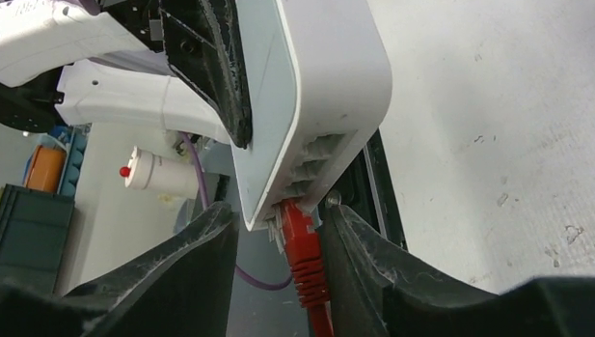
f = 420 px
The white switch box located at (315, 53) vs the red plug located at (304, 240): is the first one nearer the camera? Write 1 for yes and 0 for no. 1
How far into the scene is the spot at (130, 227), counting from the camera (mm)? 2406 mm.
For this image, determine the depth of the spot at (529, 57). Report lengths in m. 0.359 m.
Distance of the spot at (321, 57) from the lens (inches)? 3.5 in.
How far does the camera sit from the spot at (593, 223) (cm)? 28.9 cm.
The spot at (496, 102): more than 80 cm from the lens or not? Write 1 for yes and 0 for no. 0
